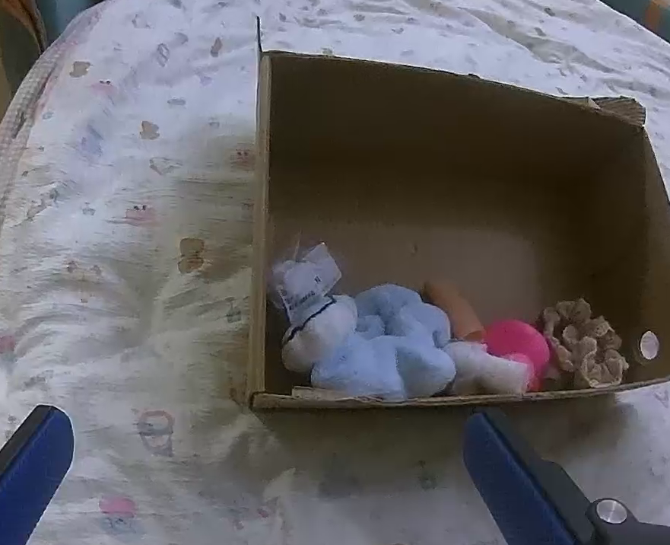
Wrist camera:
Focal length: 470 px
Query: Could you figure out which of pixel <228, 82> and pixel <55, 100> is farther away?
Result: pixel <228, 82>
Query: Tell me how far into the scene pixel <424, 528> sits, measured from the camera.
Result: roughly 9.0 in
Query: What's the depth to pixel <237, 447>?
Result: roughly 9.1 in
